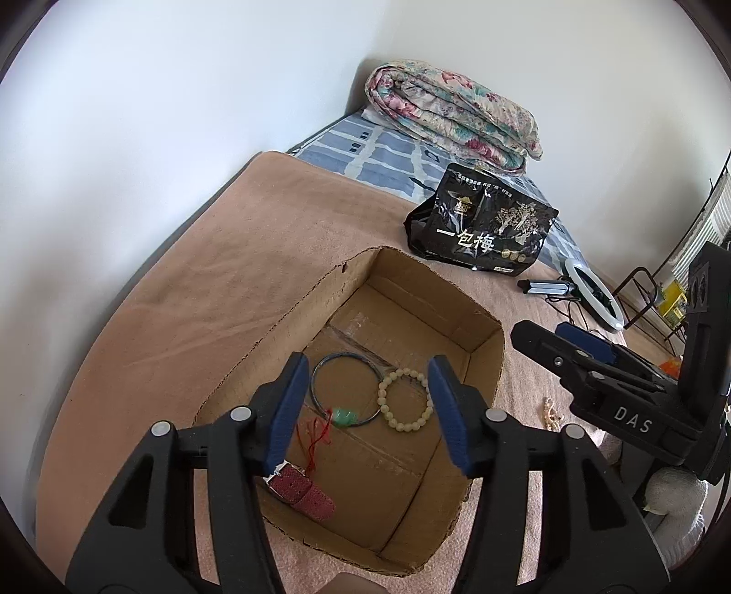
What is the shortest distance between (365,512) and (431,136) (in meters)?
1.114

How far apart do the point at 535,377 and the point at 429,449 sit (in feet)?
0.679

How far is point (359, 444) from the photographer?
0.682 feet

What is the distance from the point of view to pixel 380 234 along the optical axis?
42.2cm

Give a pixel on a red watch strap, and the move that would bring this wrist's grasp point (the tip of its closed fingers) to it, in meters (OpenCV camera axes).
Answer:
(302, 491), offset (-0.036, 0.081, -0.005)

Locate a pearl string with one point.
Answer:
(551, 414)

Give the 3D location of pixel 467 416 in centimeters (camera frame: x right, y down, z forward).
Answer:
(2.9, 3.8, 7.2)

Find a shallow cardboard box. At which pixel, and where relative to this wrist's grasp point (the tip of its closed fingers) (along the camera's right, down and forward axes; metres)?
(484, 320), offset (0.126, 0.000, 0.151)

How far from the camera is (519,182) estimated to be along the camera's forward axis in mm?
1169

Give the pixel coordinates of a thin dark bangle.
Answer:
(349,354)

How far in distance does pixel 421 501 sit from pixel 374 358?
5.66 inches

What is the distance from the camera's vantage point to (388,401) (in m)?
0.243

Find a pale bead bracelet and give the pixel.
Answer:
(407,427)

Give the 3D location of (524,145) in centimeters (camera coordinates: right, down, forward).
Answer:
(61.6, -55.4, 87.3)

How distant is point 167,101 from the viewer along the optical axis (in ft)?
0.597

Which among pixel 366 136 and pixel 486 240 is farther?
pixel 366 136

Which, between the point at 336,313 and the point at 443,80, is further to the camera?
the point at 443,80

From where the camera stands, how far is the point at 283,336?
0.206 metres

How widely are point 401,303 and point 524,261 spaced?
10.70 inches

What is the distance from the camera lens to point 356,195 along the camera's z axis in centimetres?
46.8

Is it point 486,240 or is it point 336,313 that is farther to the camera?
point 486,240

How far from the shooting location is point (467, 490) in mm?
147
